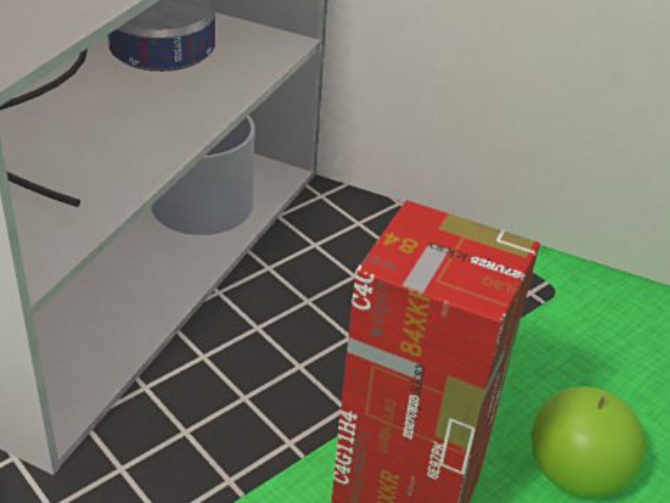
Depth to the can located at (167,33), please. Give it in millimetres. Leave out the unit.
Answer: 697
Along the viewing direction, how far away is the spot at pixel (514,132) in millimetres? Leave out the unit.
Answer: 753
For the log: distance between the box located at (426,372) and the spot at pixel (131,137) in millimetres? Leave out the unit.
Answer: 287
